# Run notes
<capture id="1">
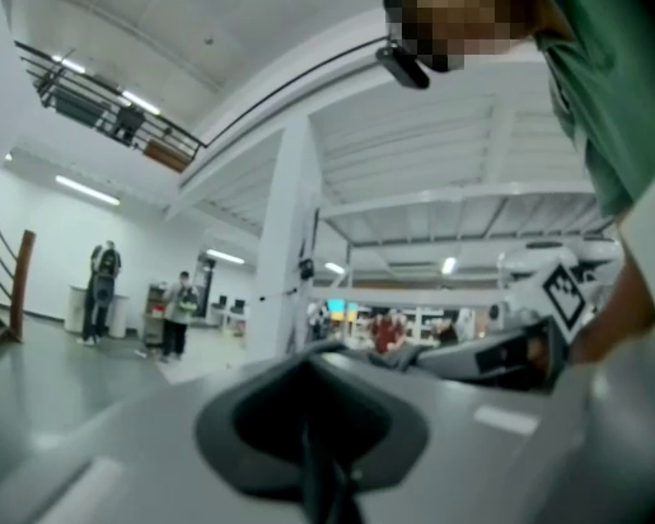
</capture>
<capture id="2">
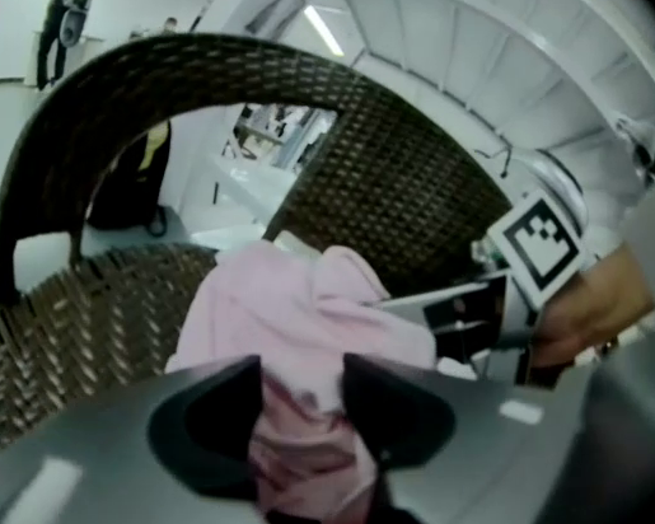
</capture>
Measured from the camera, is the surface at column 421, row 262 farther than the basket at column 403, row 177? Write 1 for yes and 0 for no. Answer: 1
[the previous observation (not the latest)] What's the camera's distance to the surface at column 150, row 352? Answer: 2.01 meters.
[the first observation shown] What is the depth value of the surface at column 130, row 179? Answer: 1.79 meters.
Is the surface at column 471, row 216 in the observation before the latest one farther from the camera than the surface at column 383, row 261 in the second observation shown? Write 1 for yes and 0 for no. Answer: 1
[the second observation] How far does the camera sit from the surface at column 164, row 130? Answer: 0.40 meters.
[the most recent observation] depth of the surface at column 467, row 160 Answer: 0.24 meters.
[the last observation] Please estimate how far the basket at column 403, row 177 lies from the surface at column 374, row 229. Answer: 0.08 meters.
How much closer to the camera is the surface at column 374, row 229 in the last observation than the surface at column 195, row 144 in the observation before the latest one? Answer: 2.55 meters.
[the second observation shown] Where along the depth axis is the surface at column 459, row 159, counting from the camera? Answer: 0.24 meters.
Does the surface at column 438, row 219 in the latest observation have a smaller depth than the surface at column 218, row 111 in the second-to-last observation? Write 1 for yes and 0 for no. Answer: 1
